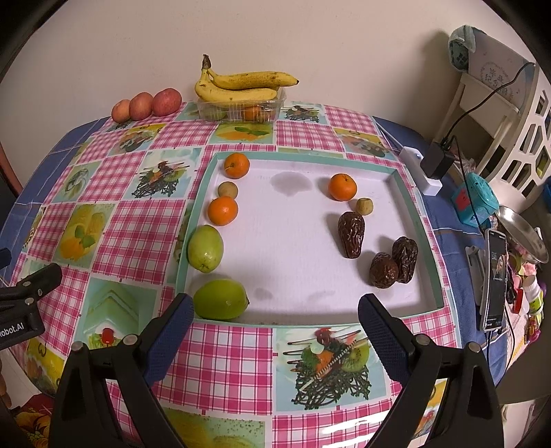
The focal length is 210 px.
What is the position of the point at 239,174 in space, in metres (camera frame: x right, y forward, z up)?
(-0.048, 0.277, 0.085)

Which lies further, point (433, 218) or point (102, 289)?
point (433, 218)

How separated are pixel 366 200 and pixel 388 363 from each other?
8.85 inches

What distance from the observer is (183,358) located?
165 millimetres

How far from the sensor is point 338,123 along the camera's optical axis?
1.389 feet

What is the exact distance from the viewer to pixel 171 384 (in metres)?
0.15

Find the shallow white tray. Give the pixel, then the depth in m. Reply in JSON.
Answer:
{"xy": [293, 237], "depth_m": 0.245}

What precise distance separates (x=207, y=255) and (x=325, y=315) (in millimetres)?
131

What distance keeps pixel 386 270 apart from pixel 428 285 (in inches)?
3.26

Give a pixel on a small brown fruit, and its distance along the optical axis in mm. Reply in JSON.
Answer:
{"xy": [227, 190], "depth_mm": 254}

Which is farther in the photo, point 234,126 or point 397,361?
point 234,126

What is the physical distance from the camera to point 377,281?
20.2 centimetres

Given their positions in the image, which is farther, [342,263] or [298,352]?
[342,263]

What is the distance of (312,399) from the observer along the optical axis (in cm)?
14.9

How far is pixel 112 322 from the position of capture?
172 millimetres

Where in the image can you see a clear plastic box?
[240,108]

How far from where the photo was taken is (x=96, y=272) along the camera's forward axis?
0.20 m

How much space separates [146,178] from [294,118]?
1.079 ft

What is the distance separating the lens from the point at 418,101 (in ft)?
1.35

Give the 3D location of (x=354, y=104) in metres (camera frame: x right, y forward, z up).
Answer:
(0.218, 0.462, 0.360)
